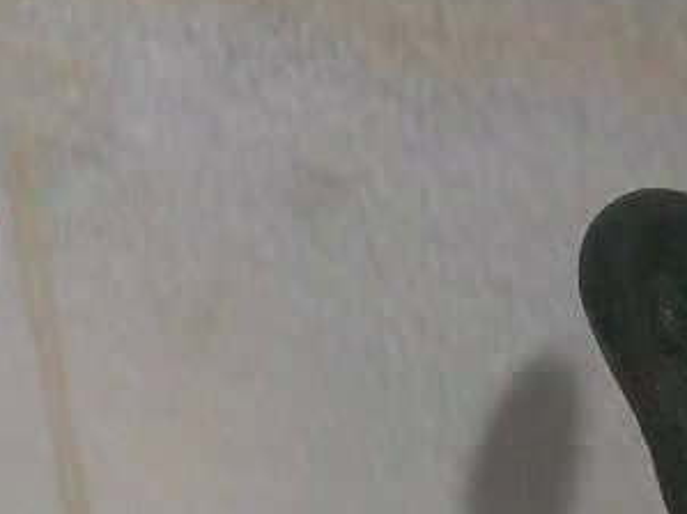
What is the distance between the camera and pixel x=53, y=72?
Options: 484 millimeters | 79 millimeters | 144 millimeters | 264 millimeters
144 millimeters

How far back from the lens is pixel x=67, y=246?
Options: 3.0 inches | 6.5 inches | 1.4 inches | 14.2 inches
6.5 inches

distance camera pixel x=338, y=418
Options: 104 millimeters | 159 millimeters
159 millimeters

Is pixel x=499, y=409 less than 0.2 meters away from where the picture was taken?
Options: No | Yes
Yes

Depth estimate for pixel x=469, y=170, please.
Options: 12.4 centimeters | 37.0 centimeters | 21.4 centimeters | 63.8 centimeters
12.4 centimeters

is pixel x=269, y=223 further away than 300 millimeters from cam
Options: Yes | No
No

